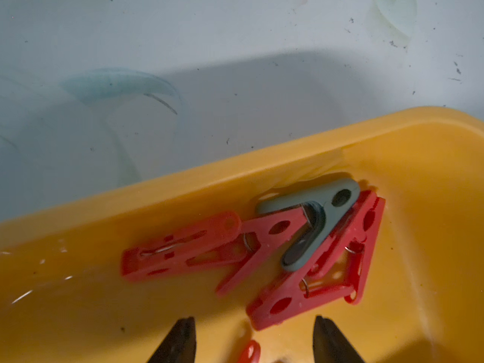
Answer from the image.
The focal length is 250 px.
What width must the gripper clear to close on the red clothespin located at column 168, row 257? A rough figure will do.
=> ~20 mm
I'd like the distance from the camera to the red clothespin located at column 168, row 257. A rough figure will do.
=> ~114 mm
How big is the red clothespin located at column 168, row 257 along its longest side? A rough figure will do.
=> ~55 mm
